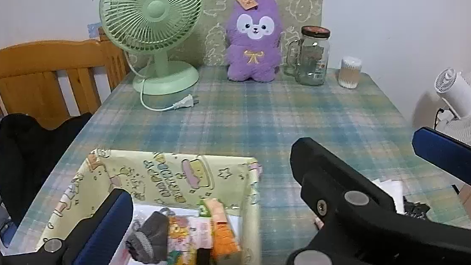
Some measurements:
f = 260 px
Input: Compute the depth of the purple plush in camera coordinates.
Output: 24.0 in
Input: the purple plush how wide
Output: 5.0 in
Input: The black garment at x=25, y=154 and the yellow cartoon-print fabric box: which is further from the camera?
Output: the black garment
